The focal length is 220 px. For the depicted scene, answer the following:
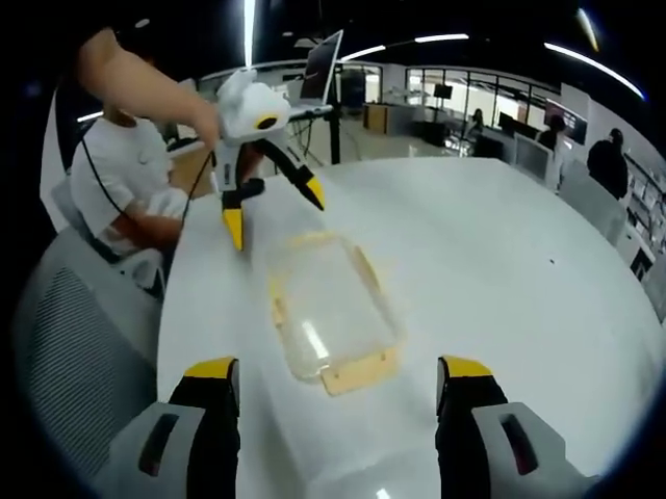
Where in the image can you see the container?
(328, 306)

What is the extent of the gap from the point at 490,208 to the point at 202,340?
1.814ft

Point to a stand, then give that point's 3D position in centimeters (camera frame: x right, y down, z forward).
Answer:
(335,135), at (-0.3, -44.0, 71.5)

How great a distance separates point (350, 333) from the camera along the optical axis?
0.656 feet

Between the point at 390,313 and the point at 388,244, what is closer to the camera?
the point at 390,313

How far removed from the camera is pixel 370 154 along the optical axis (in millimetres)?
3106

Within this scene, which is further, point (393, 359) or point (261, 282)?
point (261, 282)

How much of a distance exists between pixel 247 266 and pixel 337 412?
0.205 metres

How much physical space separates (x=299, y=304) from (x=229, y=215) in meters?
0.127

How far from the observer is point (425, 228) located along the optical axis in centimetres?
32.8

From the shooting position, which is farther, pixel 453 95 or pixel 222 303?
pixel 453 95

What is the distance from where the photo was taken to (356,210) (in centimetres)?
36.7

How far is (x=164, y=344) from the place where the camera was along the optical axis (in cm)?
17.8

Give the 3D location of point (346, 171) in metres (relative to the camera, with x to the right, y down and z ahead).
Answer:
(0.023, -0.213, 0.519)

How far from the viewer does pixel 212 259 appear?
0.282m

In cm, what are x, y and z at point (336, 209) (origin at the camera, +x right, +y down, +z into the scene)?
(0.0, -8.0, 37.0)

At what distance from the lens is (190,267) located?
10.59 inches

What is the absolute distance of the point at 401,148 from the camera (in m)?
3.447

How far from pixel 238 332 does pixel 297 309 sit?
6.7 cm
